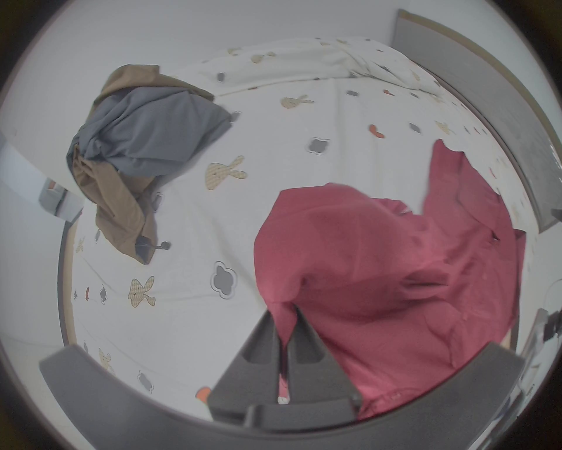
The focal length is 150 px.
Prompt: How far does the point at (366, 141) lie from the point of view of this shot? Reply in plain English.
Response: 9.7 inches from the camera.

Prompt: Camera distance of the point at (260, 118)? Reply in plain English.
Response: Around 11.9 inches.

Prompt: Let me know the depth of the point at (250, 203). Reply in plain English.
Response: Approximately 8.9 inches.

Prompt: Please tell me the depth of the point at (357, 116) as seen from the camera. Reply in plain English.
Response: Estimated at 10.9 inches.

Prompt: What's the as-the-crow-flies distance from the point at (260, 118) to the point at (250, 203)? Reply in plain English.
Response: It comes to 8.8 inches.

